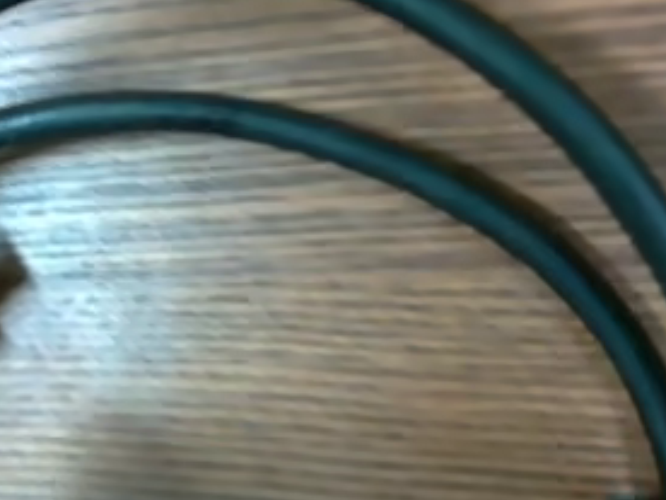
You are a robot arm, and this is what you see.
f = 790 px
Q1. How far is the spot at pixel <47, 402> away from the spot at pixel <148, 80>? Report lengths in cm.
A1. 5.2 cm or so.

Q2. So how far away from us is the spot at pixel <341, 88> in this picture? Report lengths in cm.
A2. The depth is 10.8 cm.

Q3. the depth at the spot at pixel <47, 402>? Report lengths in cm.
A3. I'd say 11.7 cm.

